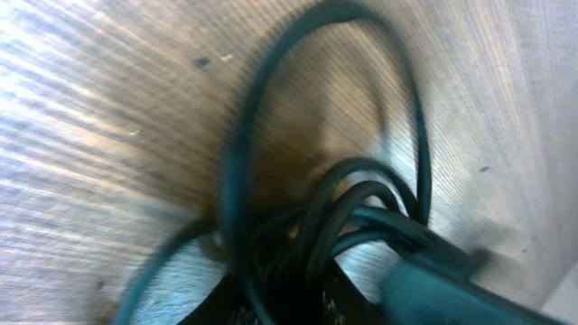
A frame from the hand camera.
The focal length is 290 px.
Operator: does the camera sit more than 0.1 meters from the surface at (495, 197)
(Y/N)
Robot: Y
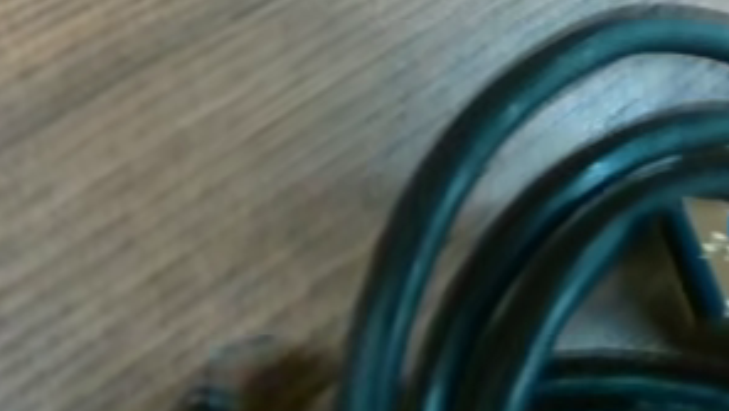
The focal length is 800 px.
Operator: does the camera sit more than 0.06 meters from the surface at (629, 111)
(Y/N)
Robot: Y
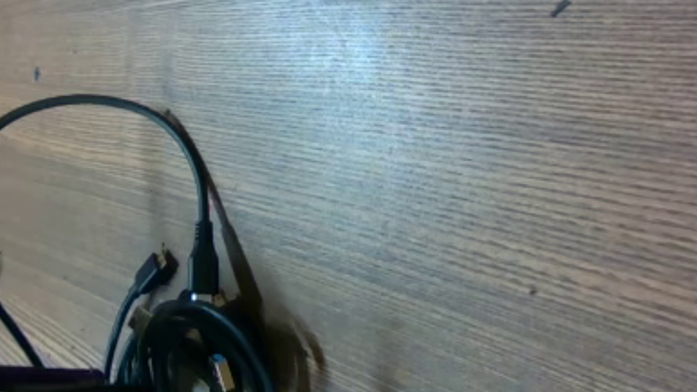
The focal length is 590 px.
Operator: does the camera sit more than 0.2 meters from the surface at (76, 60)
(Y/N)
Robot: Y
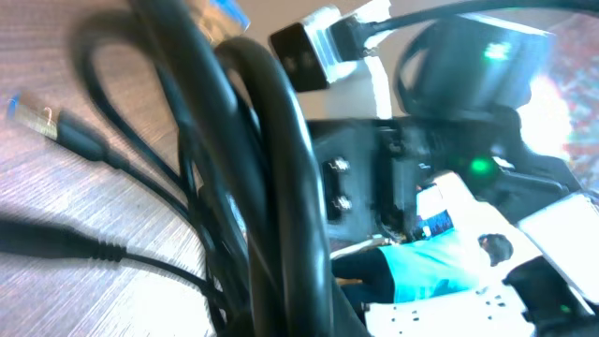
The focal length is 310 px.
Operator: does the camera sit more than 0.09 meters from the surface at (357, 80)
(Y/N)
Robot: Y
